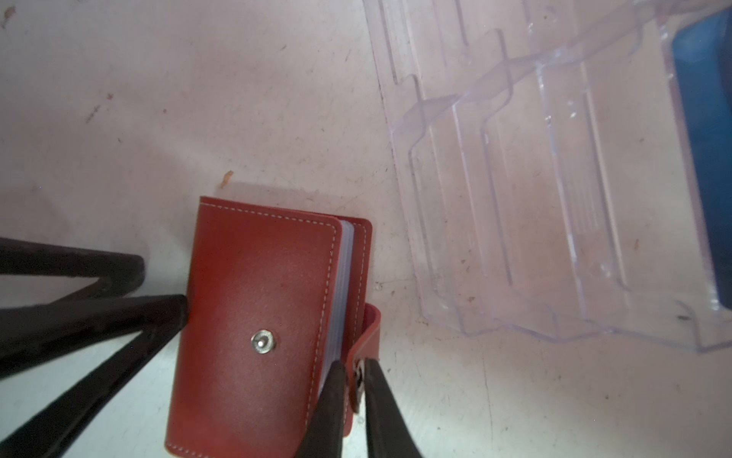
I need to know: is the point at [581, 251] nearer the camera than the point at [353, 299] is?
No.
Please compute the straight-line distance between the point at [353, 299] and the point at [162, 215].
10.1 cm.
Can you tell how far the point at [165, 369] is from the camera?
12.6 cm.
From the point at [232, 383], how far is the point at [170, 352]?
4.4 cm.
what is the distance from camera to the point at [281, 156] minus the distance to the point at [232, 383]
2.6 cm.
